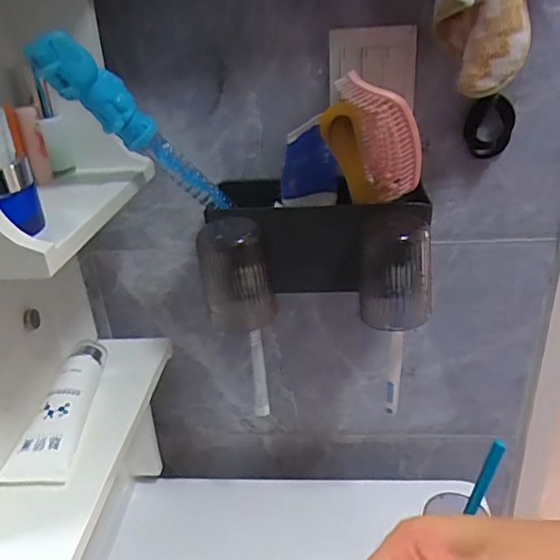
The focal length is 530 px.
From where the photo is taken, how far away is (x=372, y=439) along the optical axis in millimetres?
749

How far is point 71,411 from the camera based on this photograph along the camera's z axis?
48.0 cm

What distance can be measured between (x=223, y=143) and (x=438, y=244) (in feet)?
0.87

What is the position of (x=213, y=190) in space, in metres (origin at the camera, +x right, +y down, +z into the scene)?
(-0.064, -0.086, 0.511)

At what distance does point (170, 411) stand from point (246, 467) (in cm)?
14.3

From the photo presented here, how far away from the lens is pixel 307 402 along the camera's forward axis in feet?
2.37

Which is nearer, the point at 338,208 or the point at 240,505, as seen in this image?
the point at 338,208

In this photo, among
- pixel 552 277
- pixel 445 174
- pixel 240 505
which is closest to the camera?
pixel 445 174

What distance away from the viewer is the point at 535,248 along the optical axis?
60.1cm

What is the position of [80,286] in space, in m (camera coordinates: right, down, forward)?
(-0.221, 0.008, 0.592)

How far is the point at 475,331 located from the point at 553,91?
0.28m

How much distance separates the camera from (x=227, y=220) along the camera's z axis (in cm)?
50.3

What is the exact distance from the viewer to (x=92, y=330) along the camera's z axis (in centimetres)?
60.6

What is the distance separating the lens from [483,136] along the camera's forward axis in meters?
0.53

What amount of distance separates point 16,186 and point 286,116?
0.28m

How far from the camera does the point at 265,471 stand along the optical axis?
785 mm

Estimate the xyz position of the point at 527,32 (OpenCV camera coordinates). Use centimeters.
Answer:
(20.9, -20.9, 45.2)

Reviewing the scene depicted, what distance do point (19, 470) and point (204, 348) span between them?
286 millimetres

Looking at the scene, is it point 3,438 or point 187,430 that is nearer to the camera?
point 3,438

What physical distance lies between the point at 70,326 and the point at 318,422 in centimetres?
35.6

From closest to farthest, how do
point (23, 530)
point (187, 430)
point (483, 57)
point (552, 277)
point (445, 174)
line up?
point (23, 530), point (483, 57), point (445, 174), point (552, 277), point (187, 430)

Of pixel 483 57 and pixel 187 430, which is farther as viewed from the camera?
pixel 187 430

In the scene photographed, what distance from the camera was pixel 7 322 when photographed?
0.46 m
